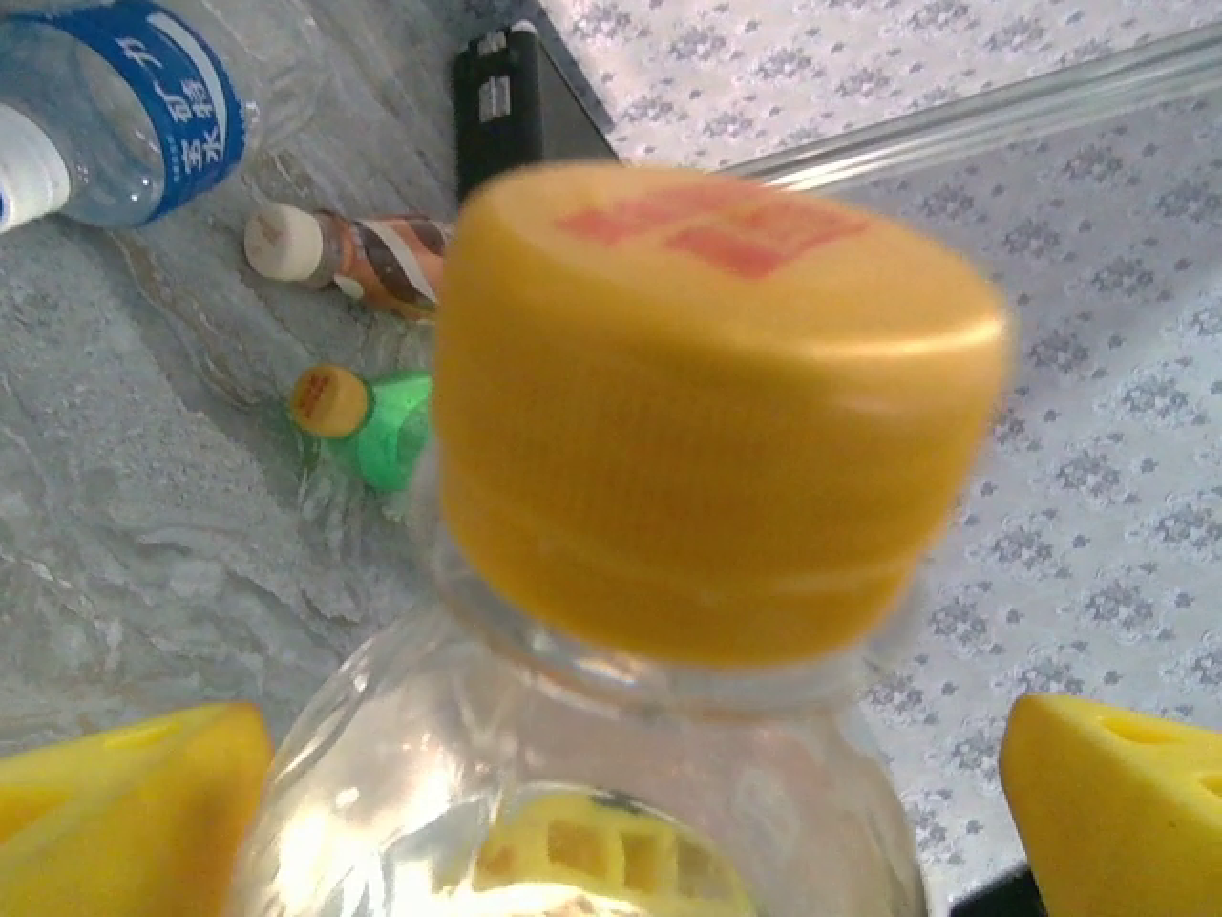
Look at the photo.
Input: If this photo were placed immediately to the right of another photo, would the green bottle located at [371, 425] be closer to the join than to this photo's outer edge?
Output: yes
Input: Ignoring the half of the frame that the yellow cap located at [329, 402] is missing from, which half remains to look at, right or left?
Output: left
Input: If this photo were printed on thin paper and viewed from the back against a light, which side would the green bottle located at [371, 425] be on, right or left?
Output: right
